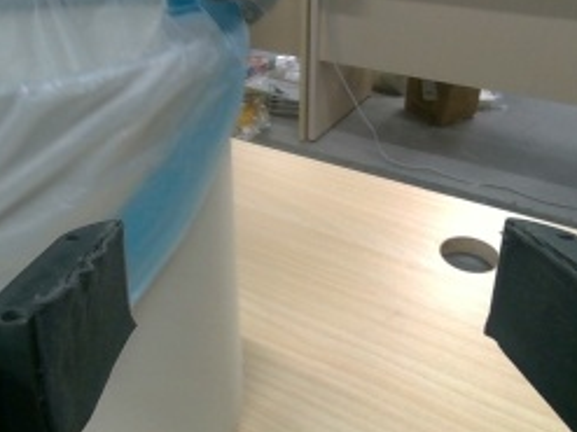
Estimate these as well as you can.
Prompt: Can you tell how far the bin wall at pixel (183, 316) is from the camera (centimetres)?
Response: Approx. 22.1 cm

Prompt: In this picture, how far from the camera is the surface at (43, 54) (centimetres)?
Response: Approx. 28.2 cm

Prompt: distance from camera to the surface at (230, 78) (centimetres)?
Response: Approx. 17.0 cm

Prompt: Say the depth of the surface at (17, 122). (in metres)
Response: Approx. 0.139 m

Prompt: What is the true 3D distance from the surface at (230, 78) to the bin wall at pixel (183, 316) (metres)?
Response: Approx. 0.107 m

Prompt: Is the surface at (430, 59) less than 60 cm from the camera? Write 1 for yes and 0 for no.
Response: 0

